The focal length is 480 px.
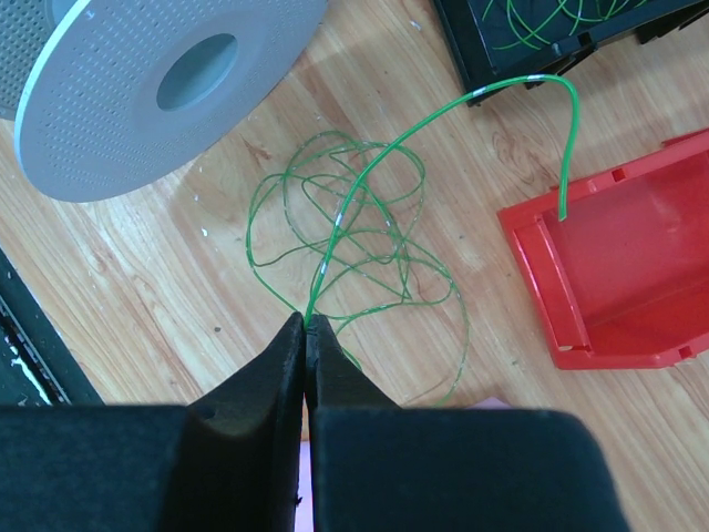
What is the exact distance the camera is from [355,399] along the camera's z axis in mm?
83

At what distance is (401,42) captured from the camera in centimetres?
35.2

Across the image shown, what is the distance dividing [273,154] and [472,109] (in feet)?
0.50

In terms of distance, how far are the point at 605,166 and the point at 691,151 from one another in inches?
3.10

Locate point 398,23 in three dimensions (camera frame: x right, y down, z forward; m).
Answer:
(0.032, -0.179, 0.351)

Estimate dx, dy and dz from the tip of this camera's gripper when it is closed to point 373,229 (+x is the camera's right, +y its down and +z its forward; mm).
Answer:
(28, -45, 208)

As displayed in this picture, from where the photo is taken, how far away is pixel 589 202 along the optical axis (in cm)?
36.2

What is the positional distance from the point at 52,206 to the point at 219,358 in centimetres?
17.0

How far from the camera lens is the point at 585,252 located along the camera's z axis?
364 millimetres

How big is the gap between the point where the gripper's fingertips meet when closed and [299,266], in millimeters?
210

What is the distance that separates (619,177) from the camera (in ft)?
0.94

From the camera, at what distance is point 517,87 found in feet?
1.17

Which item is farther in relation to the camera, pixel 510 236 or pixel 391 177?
pixel 391 177

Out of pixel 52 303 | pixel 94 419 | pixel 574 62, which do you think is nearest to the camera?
pixel 94 419

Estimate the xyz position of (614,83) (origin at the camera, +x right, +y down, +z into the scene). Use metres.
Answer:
(0.193, -0.135, 0.361)

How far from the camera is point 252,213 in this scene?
352 millimetres

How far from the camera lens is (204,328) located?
35.5 cm

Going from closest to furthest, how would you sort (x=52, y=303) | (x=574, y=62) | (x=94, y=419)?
1. (x=94, y=419)
2. (x=574, y=62)
3. (x=52, y=303)

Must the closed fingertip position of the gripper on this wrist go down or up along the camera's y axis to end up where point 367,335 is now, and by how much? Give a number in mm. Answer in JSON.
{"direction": "down", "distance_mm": 34}

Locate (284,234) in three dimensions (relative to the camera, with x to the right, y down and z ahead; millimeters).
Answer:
(-53, -24, 355)

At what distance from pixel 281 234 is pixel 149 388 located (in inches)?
6.12

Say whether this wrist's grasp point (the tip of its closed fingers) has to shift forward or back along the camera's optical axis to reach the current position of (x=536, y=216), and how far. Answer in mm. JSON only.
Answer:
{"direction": "forward", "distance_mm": 167}

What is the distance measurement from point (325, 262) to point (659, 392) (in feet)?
0.90

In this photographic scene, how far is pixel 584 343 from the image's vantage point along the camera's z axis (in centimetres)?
32.3

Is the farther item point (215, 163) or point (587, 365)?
point (215, 163)

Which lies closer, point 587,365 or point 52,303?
point 587,365

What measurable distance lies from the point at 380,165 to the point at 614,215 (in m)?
0.18
